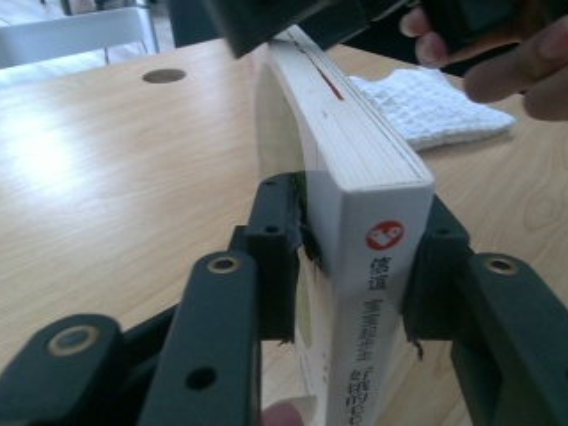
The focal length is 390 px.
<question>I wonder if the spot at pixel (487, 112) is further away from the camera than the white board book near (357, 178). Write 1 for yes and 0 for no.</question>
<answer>1</answer>
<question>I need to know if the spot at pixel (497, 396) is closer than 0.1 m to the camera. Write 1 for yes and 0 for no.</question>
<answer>1</answer>
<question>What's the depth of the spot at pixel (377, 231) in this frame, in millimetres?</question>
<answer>72 mm.</answer>
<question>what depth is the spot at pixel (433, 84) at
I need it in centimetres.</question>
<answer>38.2 cm.</answer>
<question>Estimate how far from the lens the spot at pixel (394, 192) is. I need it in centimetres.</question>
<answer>6.7 cm.</answer>
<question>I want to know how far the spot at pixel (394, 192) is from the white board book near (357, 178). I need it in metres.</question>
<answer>0.007 m.</answer>
